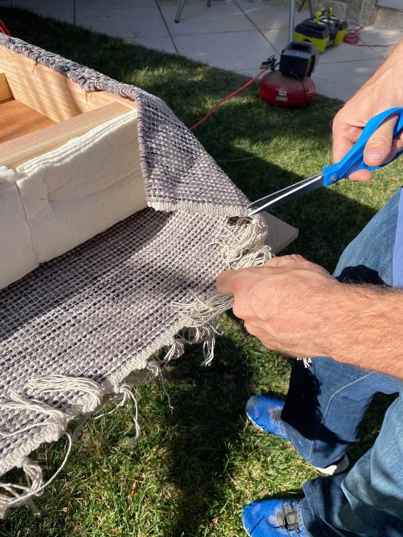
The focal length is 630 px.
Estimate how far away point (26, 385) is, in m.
0.891
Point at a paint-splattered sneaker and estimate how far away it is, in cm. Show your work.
Location: (276, 426)
Endpoints: (248, 400), (342, 471)
Apparent size = √((342 - 248)² + (471 - 400)²) = 118 px
Actual size ≈ 26.3 cm
Distance from the camera = focal length · actual size / apparent size = 630 · 26.3 / 118 = 140.4 cm
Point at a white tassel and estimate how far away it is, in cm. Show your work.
Location: (68, 386)
Endpoints: (28, 381), (102, 395)
Apparent size = √((102 - 28)² + (395 - 381)²) = 75 px
Actual size ≈ 10.6 cm
Distance from the camera = focal length · actual size / apparent size = 630 · 10.6 / 75 = 89.0 cm
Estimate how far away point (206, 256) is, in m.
1.078
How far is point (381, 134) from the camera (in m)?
1.005
